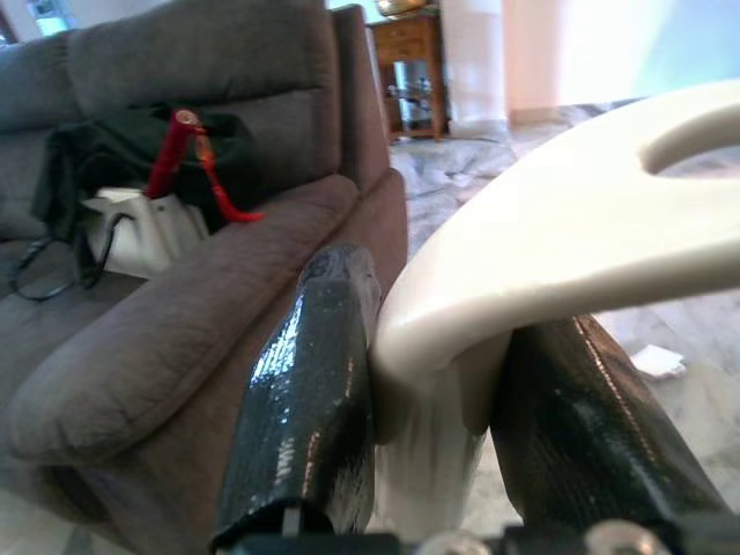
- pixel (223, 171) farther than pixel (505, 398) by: 738 mm
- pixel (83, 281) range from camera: 948 mm
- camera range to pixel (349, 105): 976 mm
